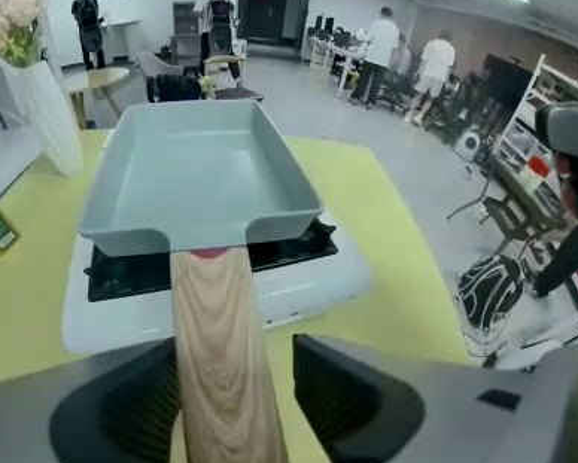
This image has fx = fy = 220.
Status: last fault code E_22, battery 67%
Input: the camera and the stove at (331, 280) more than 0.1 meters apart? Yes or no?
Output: Yes
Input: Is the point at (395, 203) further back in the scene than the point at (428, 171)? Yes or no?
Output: No
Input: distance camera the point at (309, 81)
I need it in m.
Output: Around 3.964 meters
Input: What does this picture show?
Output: A gripper's view of a pale grey-green pan with a wood-look handle on a white stove, on a yellow table in a busy workroom with several people in the background.
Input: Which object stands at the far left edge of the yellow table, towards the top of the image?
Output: A white vase of flowers
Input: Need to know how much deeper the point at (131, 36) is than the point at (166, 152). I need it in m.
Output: Around 2.215 meters
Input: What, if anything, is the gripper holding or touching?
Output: The pan's wood-look handle is between the gripper's jaws, though it isn't clear whether they are touching it.
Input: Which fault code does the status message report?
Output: The status message reports fault code E_22.
